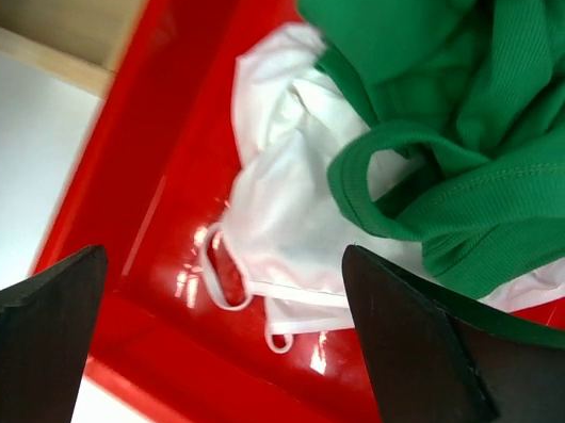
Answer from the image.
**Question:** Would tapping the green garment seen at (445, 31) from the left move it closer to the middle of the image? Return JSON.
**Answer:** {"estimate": "no"}

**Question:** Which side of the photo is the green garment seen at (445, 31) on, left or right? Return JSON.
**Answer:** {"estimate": "right"}

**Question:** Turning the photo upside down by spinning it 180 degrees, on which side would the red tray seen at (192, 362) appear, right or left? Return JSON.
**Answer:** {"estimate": "right"}

